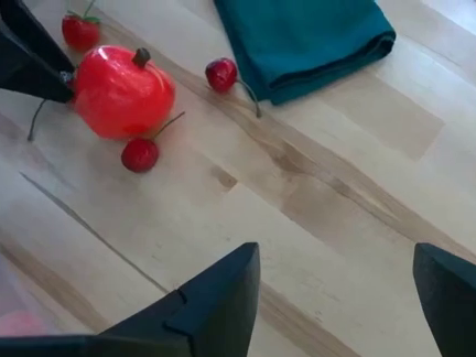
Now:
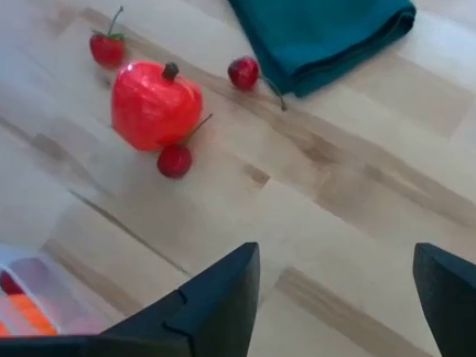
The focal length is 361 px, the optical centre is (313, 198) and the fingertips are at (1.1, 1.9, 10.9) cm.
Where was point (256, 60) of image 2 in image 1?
[235, 63]
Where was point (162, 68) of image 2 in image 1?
[133, 54]
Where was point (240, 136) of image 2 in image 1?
[212, 137]
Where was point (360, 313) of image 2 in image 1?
[322, 329]
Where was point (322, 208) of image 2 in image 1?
[288, 218]
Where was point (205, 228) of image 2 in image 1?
[166, 228]
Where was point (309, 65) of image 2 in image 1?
[289, 75]
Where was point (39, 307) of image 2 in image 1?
out of view
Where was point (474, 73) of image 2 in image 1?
[445, 102]
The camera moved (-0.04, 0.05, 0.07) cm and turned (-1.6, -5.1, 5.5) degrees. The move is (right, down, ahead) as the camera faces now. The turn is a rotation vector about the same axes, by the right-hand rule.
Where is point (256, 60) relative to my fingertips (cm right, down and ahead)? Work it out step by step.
In image 1: (235, 63)
Lens distortion: small
Without the rotation = (235, 63) rotated by (1.6, 5.1, -5.5) degrees = (255, 60)
Parallax in x = 255 - 256 = -1 px, too small to triangulate
Depth ≈ 27.9 cm
Right of the camera = (x - centre x) × depth / focal length = (256 - 313) × 27.9 / 361 = -4.4 cm
Down from the camera = (y - centre y) × depth / focal length = (60 - 198) × 27.9 / 361 = -10.7 cm
Offset = (right, down, depth) - fingertips = (-4.4, -10.7, 27.9) - (1.1, 1.9, 10.9) = (-5.5, -12.6, 17.0) cm
Between the fingers? no
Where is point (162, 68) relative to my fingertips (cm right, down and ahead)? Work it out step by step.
In image 1: (133, 54)
Lens distortion: small
Without the rotation = (133, 54) rotated by (1.6, 5.1, -5.5) degrees = (157, 64)
Parallax in x = 157 - 162 = -5 px, too small to triangulate
Depth ≈ 23.1 cm
Right of the camera = (x - centre x) × depth / focal length = (162 - 313) × 23.1 / 361 = -9.7 cm
Down from the camera = (y - centre y) × depth / focal length = (68 - 198) × 23.1 / 361 = -8.3 cm
Offset = (right, down, depth) - fingertips = (-9.7, -8.3, 23.1) - (1.1, 1.9, 10.9) = (-10.8, -10.2, 12.2) cm
Between the fingers? no
